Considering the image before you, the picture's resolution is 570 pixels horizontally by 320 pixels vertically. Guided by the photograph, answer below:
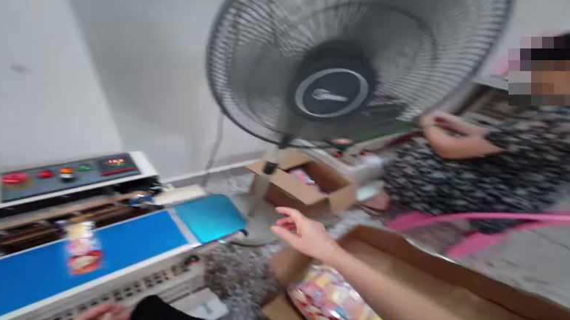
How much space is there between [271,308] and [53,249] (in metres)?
0.505

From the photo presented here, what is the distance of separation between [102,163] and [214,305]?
65.0 cm

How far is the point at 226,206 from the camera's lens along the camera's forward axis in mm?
563

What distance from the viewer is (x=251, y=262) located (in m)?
0.854

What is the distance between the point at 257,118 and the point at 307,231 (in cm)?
36.1

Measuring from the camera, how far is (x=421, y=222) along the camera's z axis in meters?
1.165

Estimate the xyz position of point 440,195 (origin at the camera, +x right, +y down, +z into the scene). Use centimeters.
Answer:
(62.3, 20.6, 106.4)

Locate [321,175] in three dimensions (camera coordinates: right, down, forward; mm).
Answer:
(166, 103, 1136)

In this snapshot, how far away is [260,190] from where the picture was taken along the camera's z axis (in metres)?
0.898

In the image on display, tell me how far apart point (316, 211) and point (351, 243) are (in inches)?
9.58

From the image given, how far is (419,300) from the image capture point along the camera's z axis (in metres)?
0.284

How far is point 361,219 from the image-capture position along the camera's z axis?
126.2 cm

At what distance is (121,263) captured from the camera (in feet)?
1.191

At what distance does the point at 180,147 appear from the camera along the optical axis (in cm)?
87.3

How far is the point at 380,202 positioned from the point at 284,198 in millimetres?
605

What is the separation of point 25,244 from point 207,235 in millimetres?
362

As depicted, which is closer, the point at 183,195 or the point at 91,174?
the point at 91,174

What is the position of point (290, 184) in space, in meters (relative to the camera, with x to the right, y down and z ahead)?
(0.021, 0.127, 0.896)

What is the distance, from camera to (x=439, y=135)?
1137 mm
